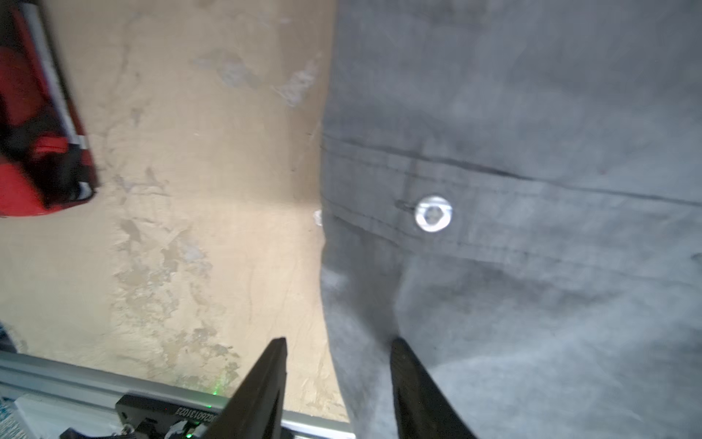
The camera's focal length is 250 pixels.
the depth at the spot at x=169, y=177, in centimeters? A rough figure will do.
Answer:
The camera is 16 cm from the spot at x=169, y=177.
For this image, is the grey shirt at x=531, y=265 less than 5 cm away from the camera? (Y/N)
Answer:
N
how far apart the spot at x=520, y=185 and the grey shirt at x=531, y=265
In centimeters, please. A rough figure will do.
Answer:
~3 cm
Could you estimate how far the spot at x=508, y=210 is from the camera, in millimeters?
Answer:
I'd say 92 mm.
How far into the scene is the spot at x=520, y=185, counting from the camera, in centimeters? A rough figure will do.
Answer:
Its depth is about 9 cm.
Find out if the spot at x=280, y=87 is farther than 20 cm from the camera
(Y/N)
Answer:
N
